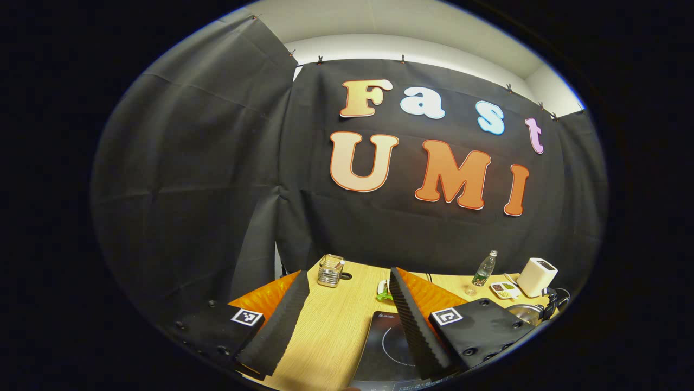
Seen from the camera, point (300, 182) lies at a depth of 90.9 cm.
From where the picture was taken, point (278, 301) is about 8.7 cm away.
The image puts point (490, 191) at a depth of 61.2 cm.
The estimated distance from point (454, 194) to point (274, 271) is 104.7 cm.
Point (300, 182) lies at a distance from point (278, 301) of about 86.5 cm.
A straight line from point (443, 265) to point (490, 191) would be 48.2 cm long.
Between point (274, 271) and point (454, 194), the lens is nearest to point (454, 194).
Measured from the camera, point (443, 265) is 73.5 cm away.
